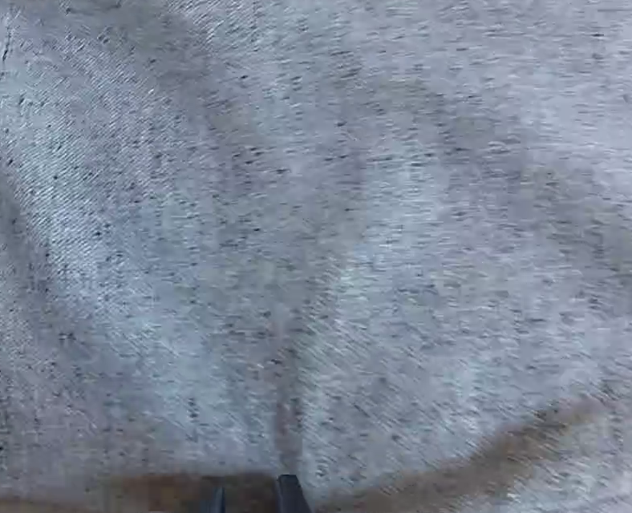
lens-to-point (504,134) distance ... 182 mm.
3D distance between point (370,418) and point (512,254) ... 63 mm.
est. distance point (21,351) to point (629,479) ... 185 mm.
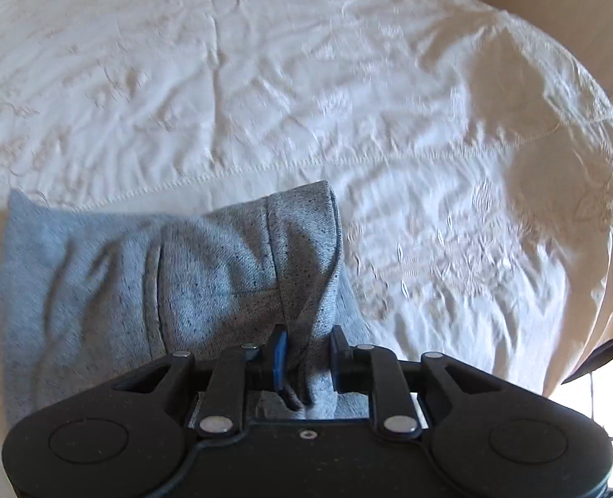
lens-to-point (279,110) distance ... 325 mm.
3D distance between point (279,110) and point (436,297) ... 258 mm.
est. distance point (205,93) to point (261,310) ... 281 mm.
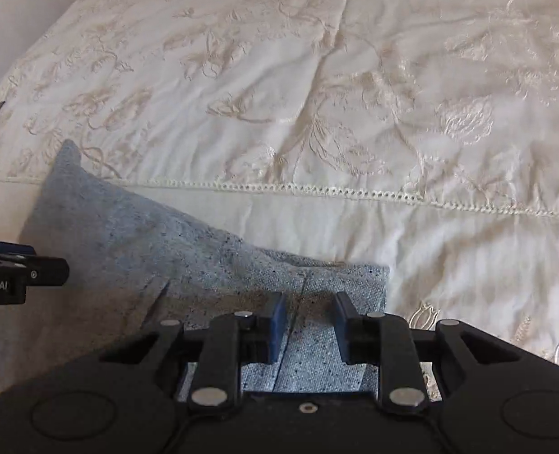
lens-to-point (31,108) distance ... 402 mm.
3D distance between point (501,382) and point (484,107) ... 270 mm.
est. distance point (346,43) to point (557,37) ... 302 mm.
